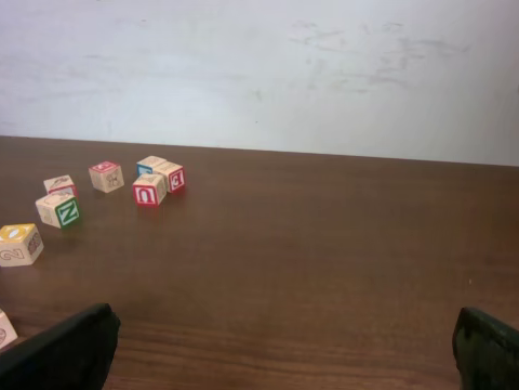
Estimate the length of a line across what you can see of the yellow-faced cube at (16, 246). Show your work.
True span ≈ 4.2 cm
Edge pixels: (14, 224), (18, 265)
Span in the image = √((18 − 14)² + (265 − 224)²) = 41 px
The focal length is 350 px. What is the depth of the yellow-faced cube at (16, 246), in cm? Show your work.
Distance from the camera = focal length × true span ÷ span in the image = 350 × 4.2 ÷ 41 = 35.9 cm
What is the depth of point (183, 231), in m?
0.41
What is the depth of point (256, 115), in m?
0.60
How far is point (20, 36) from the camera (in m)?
0.56
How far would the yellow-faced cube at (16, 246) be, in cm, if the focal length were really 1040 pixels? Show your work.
Distance from the camera = focal length × true span ÷ span in the image = 1040 × 4.2 ÷ 41 = 106.5 cm
